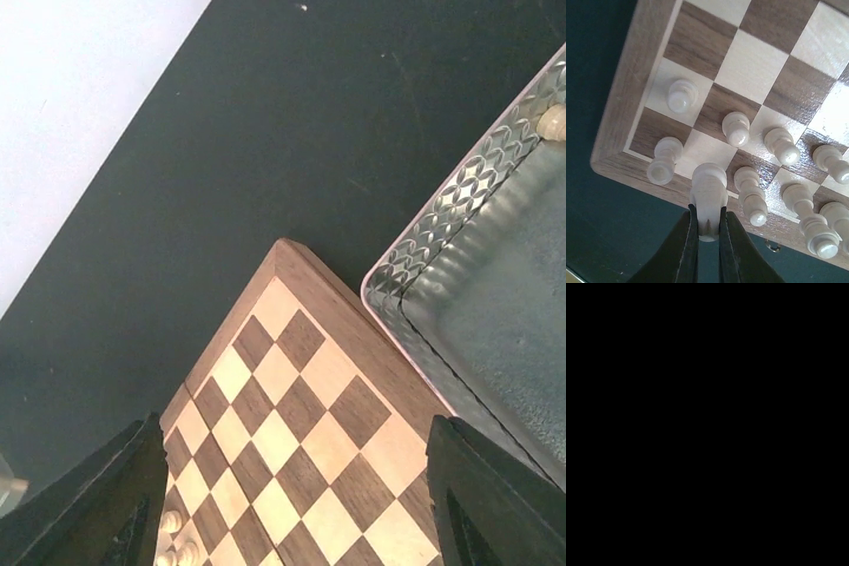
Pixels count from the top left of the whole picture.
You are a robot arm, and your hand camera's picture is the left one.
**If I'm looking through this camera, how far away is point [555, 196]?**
231mm.

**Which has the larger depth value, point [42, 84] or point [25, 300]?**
Point [25, 300].

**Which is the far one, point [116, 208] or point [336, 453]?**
Point [116, 208].

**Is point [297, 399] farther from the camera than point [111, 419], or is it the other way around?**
Point [111, 419].

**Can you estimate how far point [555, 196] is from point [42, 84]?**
551mm.

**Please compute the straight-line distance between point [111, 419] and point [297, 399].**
274mm.

